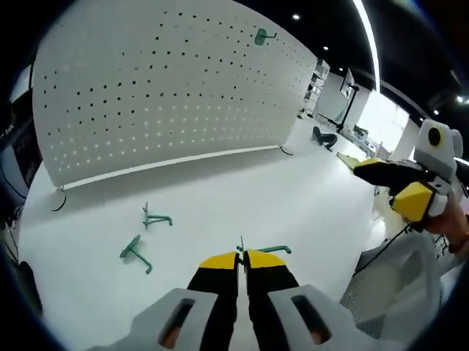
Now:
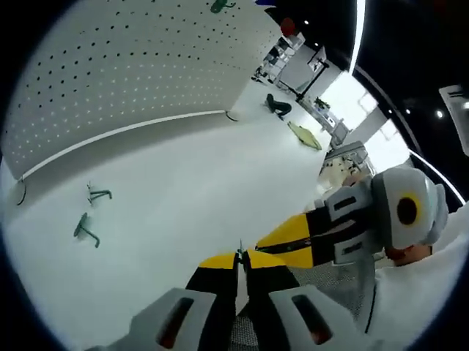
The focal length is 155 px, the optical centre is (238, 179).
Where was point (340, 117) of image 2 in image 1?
[379, 141]
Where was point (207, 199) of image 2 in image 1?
[278, 229]
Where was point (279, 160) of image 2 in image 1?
[337, 189]
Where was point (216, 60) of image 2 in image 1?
[268, 92]
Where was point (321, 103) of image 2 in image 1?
[359, 130]
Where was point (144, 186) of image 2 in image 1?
[210, 215]
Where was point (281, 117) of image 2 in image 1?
[329, 148]
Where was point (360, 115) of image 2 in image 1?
[397, 133]
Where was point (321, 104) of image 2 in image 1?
[359, 131]
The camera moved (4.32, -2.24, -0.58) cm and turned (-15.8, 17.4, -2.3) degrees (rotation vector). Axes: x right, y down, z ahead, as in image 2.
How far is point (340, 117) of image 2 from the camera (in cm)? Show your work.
Match in image 1: (379, 141)
Lens distortion: too large to triangulate
Depth by eye ≈ 408.3 cm
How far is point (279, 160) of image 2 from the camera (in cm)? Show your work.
Match in image 1: (337, 189)
Lens distortion: too large to triangulate
Depth by eye ≈ 51.2 cm
